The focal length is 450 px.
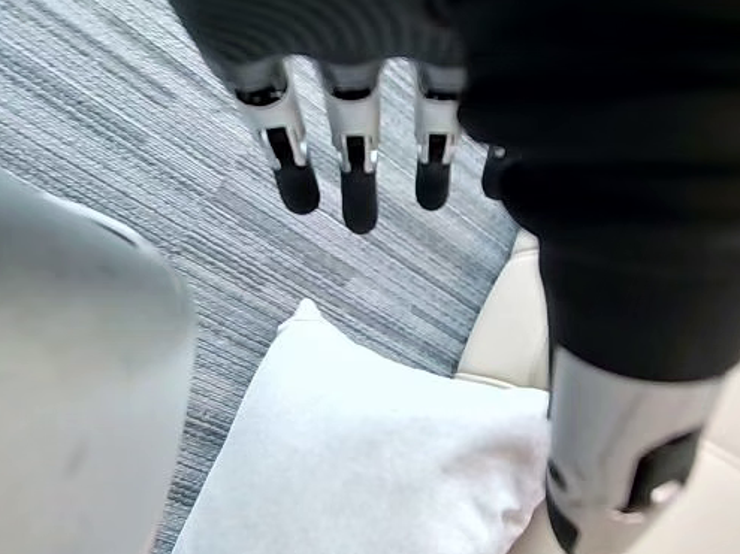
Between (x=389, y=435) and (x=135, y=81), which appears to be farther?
(x=135, y=81)

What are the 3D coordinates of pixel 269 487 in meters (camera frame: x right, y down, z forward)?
(-0.090, 0.191, 0.408)

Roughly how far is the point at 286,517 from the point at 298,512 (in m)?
0.016

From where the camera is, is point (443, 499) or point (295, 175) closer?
point (295, 175)

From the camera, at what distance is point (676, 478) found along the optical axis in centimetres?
7.5

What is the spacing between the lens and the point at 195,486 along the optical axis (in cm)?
53.5

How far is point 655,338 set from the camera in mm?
60

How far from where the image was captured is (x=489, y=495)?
0.984 feet

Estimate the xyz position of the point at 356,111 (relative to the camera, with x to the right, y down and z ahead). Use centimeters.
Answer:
(-0.4, -5.5, 15.4)

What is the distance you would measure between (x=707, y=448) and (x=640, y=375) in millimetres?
362

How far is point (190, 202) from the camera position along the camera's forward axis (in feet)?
1.874

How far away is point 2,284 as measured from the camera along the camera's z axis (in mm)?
163

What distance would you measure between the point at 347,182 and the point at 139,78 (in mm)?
497

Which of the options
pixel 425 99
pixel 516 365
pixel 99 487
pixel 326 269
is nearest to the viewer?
pixel 425 99

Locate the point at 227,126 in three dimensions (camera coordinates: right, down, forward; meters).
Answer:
(-0.177, -0.190, 0.598)

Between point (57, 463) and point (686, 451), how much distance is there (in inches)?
7.95

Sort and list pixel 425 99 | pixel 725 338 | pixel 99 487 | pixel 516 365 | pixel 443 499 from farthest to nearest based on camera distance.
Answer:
pixel 516 365 → pixel 443 499 → pixel 99 487 → pixel 425 99 → pixel 725 338

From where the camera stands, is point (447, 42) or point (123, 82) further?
point (123, 82)

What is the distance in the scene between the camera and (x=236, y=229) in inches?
23.20

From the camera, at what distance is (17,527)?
0.540 ft

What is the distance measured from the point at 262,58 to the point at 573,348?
0.259 ft

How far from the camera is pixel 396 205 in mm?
681

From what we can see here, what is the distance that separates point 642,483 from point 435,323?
0.616 meters
